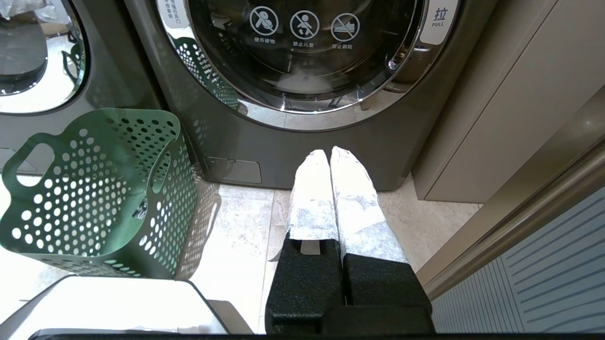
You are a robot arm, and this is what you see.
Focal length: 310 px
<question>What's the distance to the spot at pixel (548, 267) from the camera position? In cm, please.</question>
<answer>Around 28.8 centimeters</answer>
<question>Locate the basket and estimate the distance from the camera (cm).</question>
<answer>(95, 189), 81.7 centimeters</answer>
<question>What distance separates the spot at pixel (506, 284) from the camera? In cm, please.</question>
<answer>Around 33.9 centimeters</answer>
